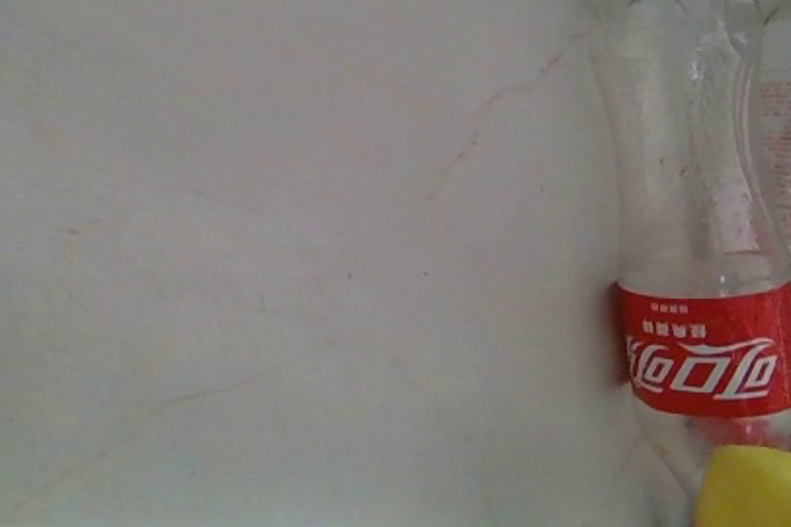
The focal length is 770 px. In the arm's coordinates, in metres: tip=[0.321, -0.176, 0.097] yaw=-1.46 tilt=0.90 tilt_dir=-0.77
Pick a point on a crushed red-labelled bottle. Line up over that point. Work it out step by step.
Crushed red-labelled bottle: pixel (698, 324)
Going straight down, the gripper lands at: (29, 407)
Error right in the picture ≈ 0.227 m
Error up in the picture ≈ 0.003 m
Picture right, in the arm's axes = (cos(yaw), sin(yaw)) = (cos(-1.46), sin(-1.46)) = (0.111, -0.994)
Picture up, in the arm's axes = (-sin(yaw), cos(yaw)) = (0.994, 0.111)
Move = error right * picture right + error up * picture up = 0.227 * (0.111, -0.994) + 0.003 * (0.994, 0.111) = (0.028, -0.225) m
Target = tip + move = (0.321, -0.176) + (0.028, -0.225) = (0.349, -0.401) m
Length of the move = sqrt(0.028^2 + (-0.225)^2) = 0.227 m
Lined up to begin with (within 0.02 m)? 0.227 >= 0.02, so no
